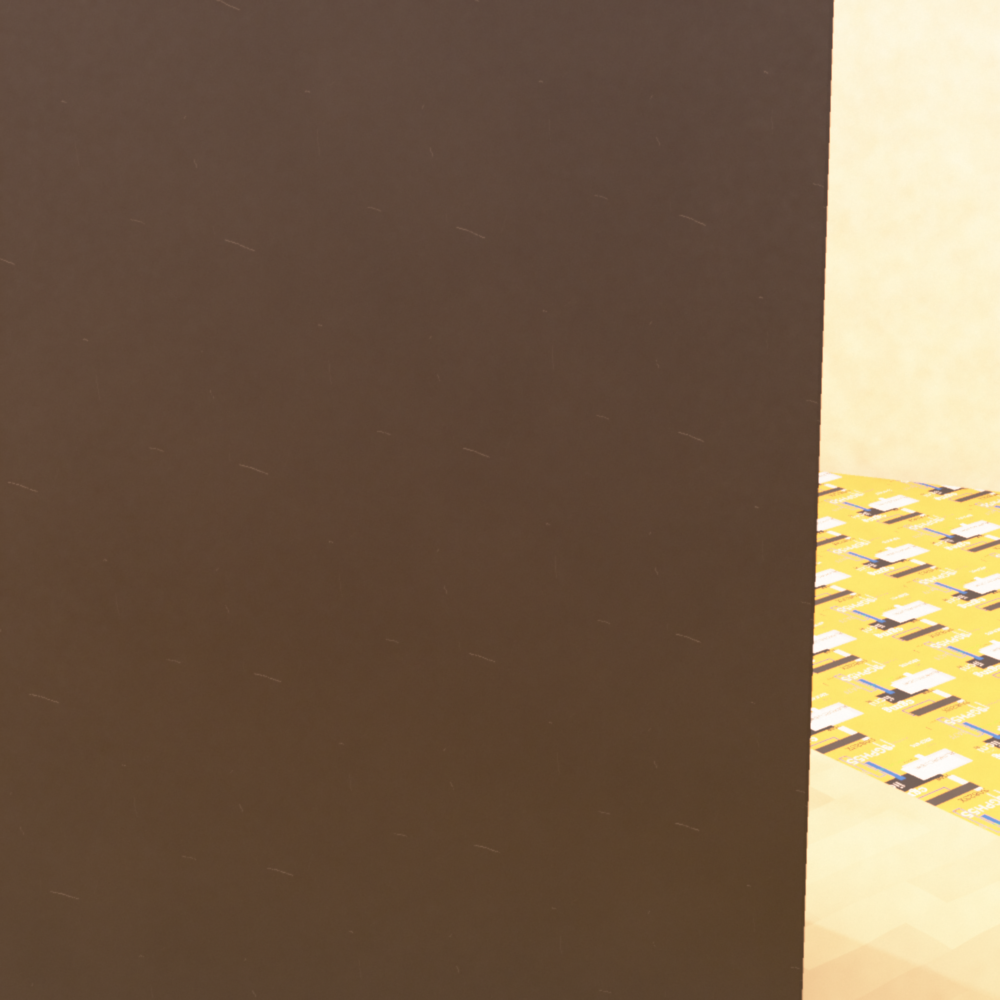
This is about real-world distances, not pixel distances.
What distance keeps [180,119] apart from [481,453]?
0.154 meters

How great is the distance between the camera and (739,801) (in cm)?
74.1

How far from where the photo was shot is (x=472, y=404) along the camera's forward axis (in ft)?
2.207

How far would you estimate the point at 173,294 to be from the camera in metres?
0.642

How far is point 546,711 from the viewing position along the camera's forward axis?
28.12 inches

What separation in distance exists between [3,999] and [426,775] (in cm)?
17.5

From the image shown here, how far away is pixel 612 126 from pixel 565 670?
0.198 meters

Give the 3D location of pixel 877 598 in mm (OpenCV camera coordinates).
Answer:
(609, 159, 3113)

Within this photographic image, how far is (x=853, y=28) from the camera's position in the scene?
3485mm

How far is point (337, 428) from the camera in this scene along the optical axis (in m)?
0.666

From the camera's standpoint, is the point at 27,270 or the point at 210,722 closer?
the point at 27,270

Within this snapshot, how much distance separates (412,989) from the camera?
74.0 centimetres

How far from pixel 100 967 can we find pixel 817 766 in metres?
0.502

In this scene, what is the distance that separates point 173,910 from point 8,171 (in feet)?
0.902

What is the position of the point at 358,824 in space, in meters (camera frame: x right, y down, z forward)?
(-0.052, 0.120, 0.714)

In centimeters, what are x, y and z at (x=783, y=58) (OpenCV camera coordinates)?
(9.6, -15.0, 65.6)

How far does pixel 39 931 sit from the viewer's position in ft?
2.307

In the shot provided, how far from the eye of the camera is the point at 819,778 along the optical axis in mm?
1078

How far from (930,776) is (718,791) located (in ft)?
6.067

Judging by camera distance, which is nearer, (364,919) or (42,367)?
(42,367)
